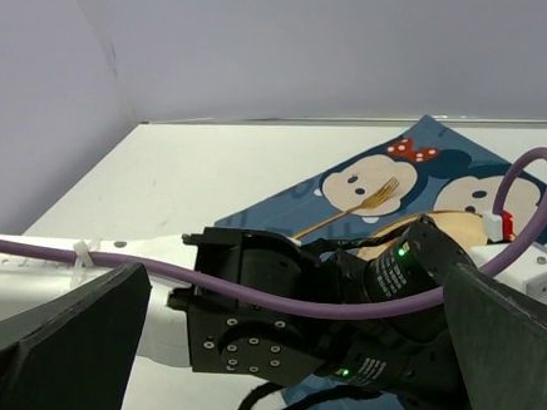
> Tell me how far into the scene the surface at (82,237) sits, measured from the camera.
Its depth is about 33.0 inches.
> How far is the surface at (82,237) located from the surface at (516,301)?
approx 32.4 inches
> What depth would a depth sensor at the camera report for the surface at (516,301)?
Roughly 4.1 inches.
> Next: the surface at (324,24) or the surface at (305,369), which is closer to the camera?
It looks like the surface at (305,369) is nearer.
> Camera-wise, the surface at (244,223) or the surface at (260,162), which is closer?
The surface at (244,223) is in front.
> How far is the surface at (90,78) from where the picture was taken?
Approximately 41.4 inches.
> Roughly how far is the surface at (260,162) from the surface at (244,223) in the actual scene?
~6.3 inches
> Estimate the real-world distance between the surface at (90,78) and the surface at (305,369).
37.2 inches
